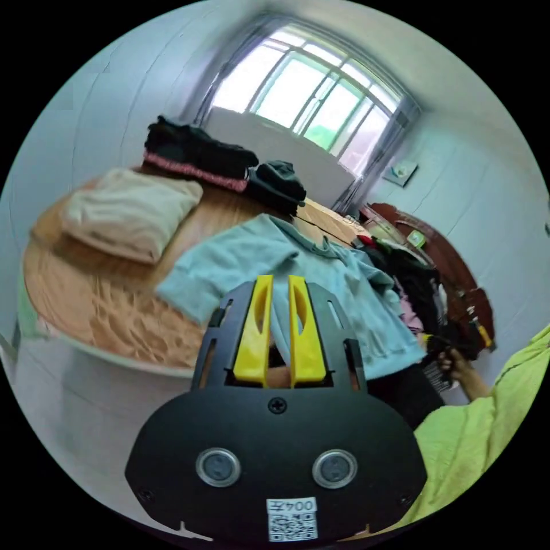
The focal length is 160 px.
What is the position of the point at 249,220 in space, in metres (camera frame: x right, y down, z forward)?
(-0.118, -0.256, 0.672)

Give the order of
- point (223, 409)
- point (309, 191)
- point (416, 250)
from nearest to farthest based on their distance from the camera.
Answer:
1. point (223, 409)
2. point (416, 250)
3. point (309, 191)

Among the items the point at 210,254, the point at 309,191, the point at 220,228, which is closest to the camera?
the point at 210,254

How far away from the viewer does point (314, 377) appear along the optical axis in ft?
0.20

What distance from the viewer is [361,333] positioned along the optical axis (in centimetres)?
49.2

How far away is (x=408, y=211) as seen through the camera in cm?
201.4

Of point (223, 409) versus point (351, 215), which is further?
point (351, 215)

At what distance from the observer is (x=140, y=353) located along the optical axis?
0.898 feet

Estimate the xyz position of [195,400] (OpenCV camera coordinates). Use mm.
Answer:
(-30, 44, 45)

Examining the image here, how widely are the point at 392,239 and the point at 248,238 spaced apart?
2.39 meters

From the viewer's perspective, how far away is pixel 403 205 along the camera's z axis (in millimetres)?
2109

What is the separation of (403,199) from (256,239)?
10.022ft

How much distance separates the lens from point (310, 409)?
0.04 meters

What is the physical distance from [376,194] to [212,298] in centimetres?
368.5

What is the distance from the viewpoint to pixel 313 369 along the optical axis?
0.06 meters

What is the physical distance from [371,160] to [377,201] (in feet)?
3.02

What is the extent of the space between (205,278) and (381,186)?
3.74 meters

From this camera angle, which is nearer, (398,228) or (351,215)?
(398,228)

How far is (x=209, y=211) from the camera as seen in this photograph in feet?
2.02

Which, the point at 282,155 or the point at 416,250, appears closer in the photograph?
the point at 416,250

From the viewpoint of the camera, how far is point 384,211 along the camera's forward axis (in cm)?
236.5

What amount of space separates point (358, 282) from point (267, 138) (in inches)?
113.17

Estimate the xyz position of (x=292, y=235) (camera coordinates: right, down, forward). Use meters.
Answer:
(0.070, -0.194, 0.689)
